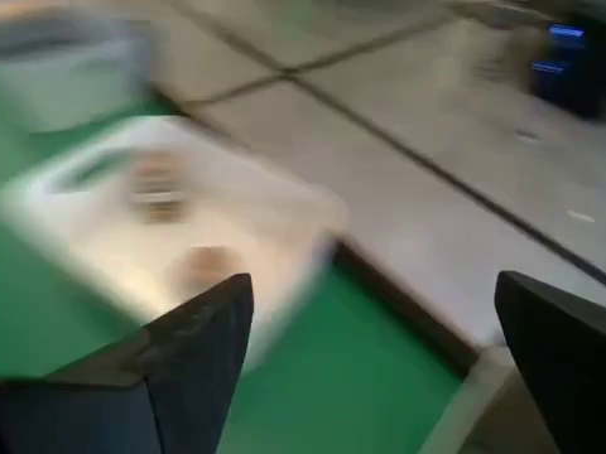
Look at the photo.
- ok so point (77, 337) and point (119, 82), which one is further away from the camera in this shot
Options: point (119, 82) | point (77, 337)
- point (119, 82)
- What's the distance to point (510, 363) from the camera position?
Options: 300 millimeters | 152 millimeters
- 300 millimeters
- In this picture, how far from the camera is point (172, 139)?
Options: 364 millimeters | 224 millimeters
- 364 millimeters
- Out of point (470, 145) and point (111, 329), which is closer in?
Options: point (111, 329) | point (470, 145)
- point (111, 329)
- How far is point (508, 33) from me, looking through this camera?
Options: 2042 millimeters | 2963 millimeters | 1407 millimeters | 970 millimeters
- 2963 millimeters
